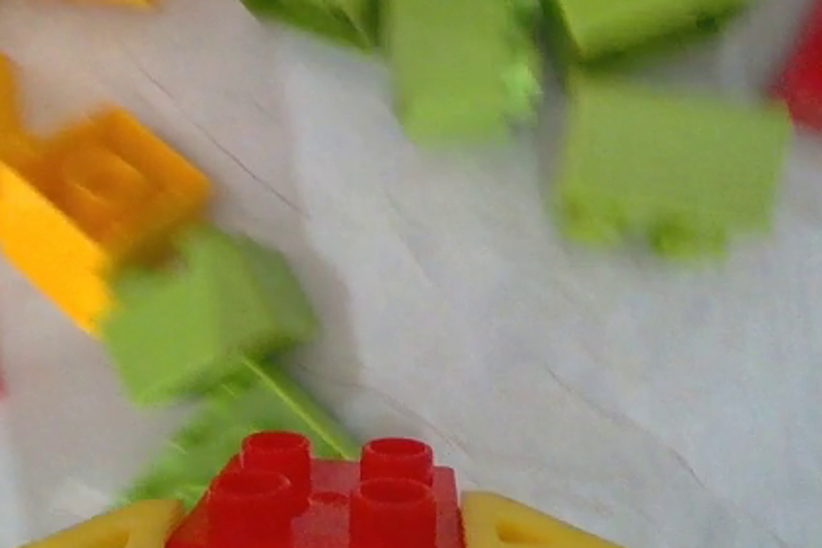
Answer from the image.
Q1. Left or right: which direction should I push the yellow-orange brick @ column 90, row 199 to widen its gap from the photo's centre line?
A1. Left

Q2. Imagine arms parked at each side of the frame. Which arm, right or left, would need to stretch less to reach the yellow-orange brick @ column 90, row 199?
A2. Left

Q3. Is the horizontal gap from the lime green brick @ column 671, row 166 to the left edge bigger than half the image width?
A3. Yes

